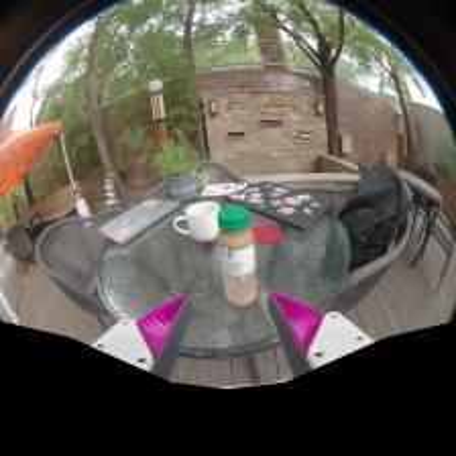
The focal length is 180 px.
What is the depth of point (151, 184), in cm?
354.2
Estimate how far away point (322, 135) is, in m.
2.99
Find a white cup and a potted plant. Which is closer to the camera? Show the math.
White cup: at (202, 218), depth ≈ 42.1 cm
Potted plant: at (178, 165), depth ≈ 69.8 cm
Depths: 42.1 < 69.8
Closer to the camera: white cup
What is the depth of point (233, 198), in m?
0.66
